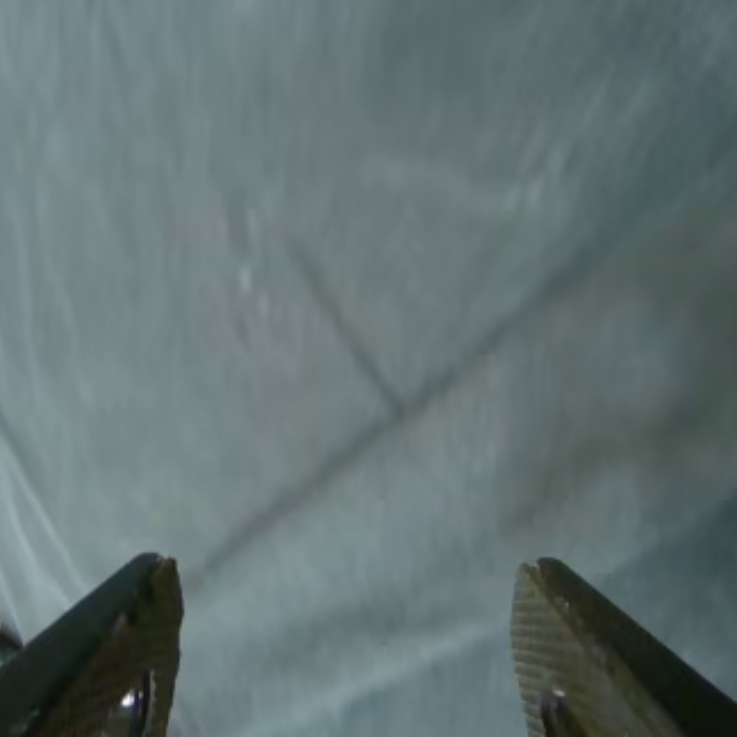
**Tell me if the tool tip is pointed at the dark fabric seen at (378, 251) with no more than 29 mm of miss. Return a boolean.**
true

